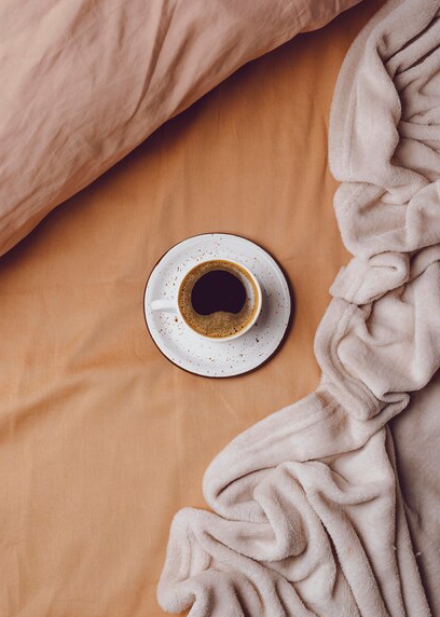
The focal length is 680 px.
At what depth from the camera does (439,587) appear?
0.84 m

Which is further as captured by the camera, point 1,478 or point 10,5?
point 1,478

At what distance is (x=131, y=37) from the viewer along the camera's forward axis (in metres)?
0.74

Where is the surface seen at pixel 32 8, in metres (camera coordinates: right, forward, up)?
(-0.20, 0.71, 0.32)

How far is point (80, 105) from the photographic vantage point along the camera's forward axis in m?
0.74

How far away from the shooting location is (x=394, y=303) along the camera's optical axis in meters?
0.88

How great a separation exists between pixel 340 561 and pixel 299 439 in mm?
149

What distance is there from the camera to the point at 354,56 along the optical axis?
90cm

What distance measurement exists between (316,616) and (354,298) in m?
0.38

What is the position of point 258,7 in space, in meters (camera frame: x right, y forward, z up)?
(0.04, 0.78, 0.35)

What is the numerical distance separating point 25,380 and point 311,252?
1.31ft

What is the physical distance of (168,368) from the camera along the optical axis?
851 millimetres

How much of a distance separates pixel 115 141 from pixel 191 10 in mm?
169

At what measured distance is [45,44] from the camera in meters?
0.71

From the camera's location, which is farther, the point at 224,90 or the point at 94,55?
the point at 224,90

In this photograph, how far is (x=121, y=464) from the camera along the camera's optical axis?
832mm

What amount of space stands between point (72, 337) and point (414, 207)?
1.53ft

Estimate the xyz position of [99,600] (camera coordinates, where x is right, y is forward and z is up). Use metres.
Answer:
(-0.14, 0.81, -0.35)

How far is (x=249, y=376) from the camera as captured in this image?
2.81ft

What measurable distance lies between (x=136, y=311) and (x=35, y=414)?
0.59ft

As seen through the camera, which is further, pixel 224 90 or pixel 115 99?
pixel 224 90
